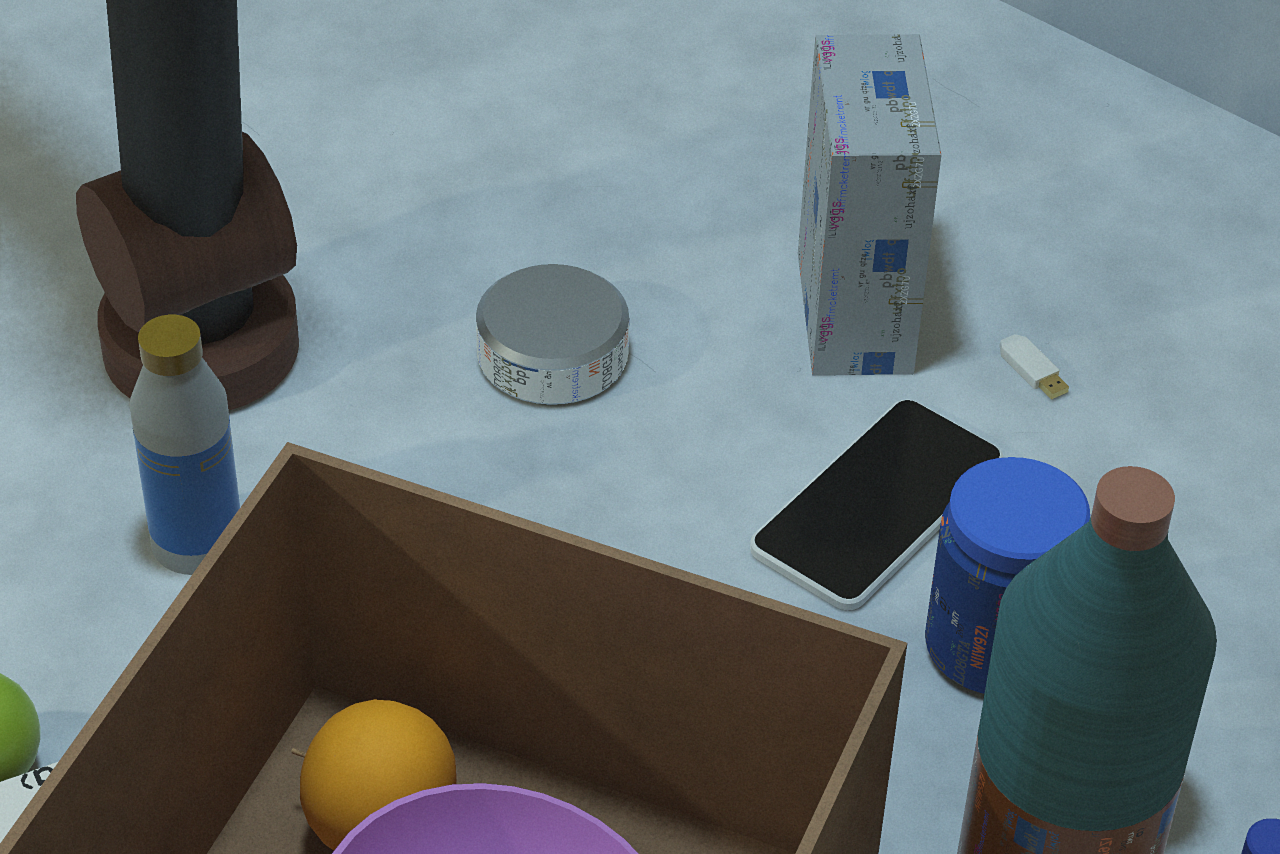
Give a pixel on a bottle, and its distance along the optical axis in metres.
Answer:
[1092, 687], 1.089 metres

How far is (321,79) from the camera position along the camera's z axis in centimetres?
173.2

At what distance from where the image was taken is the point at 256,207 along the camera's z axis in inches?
57.80

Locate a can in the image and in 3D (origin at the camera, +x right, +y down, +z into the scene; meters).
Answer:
(552,334), at (-0.048, -0.051, 1.523)

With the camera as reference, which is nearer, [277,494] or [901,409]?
[277,494]

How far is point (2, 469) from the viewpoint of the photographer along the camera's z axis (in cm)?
149.1

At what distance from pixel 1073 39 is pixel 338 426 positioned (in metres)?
0.57

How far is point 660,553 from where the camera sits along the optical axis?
1.46 meters

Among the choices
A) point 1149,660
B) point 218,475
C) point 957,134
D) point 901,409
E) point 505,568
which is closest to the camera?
point 1149,660

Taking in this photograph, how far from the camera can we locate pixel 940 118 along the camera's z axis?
5.634 feet

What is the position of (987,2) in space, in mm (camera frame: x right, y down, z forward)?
(225, -275, 1802)

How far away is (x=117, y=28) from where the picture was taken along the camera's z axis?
135.3 cm

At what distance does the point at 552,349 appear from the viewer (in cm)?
151.5

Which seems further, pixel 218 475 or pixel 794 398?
pixel 794 398

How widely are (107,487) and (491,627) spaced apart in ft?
0.96

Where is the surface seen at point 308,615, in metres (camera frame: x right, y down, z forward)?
(-0.161, 0.091, 1.348)

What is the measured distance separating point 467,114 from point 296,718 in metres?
0.48

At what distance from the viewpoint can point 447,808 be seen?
3.952 feet

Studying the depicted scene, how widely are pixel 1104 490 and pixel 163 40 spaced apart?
0.54 m
